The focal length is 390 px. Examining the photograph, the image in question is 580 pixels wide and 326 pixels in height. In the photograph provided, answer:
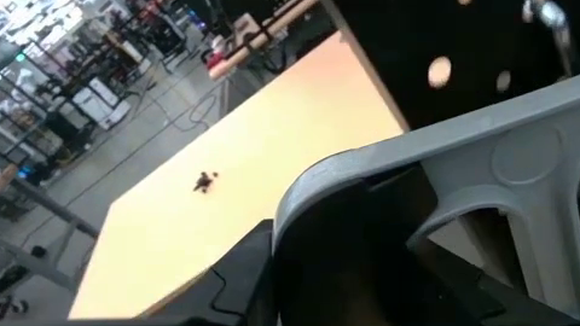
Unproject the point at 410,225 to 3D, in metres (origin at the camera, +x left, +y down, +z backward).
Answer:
(-0.026, 0.014, -0.084)

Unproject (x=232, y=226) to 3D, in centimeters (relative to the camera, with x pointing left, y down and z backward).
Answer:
(13.0, 14.5, -89.7)

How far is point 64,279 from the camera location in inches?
110.67

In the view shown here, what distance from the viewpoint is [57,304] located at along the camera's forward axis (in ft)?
9.84

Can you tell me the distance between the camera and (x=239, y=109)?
4.563ft

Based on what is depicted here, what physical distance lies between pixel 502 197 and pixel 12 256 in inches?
129.86

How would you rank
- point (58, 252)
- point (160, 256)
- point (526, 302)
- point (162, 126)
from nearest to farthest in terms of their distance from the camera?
point (526, 302) < point (160, 256) < point (58, 252) < point (162, 126)

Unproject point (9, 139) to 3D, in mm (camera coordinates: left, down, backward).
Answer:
(2817, -235, -4008)

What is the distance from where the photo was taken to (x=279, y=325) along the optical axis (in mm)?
89

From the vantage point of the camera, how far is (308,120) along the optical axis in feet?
3.38

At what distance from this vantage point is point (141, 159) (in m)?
3.62

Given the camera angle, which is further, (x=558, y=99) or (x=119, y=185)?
(x=119, y=185)

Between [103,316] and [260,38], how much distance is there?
140.2 cm

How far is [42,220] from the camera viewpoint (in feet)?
11.72

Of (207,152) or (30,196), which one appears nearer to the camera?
(207,152)

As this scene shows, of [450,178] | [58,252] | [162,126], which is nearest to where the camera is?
[450,178]

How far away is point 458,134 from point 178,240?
1007 mm

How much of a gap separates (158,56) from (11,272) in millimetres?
2634

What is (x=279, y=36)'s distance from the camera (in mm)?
1967

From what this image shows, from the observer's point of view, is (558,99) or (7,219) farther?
(7,219)

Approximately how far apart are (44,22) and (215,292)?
486.3 cm

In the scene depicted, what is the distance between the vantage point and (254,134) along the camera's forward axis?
46.13 inches
